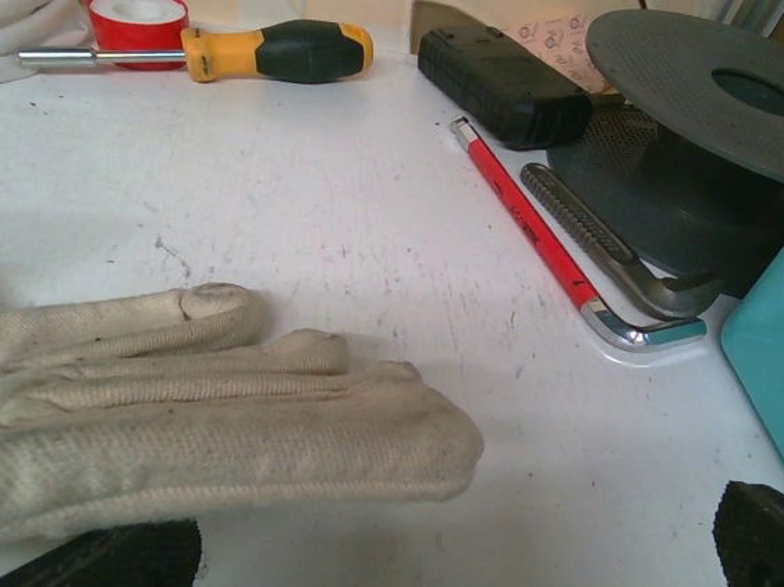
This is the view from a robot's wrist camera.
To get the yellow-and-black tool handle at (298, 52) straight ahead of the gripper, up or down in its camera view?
up

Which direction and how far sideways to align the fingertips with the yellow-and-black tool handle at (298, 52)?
8.8 cm left

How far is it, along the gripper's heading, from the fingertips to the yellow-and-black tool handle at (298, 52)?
27.6 cm

